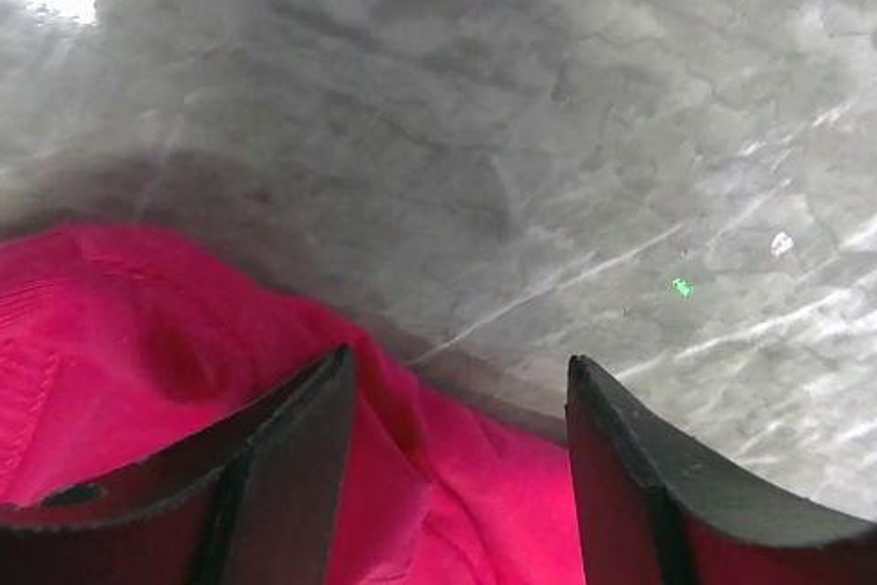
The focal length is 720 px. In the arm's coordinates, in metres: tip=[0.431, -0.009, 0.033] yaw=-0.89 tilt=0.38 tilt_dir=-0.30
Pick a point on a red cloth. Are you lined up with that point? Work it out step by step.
Red cloth: at (82, 347)
Where the gripper would land: (434, 306)
Gap right in the picture: about -0.066 m
Gap up in the picture: about 0.021 m (measured parallel to the ground, though from here the point appears below the landing spot)
Picture right, in the arm's axes = (cos(yaw), sin(yaw)) = (cos(-0.89), sin(-0.89)) = (0.629, -0.777)
Picture up, in the arm's axes = (-sin(yaw), cos(yaw)) = (0.777, 0.629)
Move = gap right * picture right + gap up * picture up = -0.066 * (0.629, -0.777) + 0.021 * (0.777, 0.629) = (-0.025, 0.064) m
Target = tip + move = (0.431, -0.009) + (-0.025, 0.064) = (0.406, 0.055) m
Length of the move = sqrt((-0.025)^2 + 0.064^2) = 0.069 m
Lined up (within 0.02 m)? 0.069 >= 0.02, so no
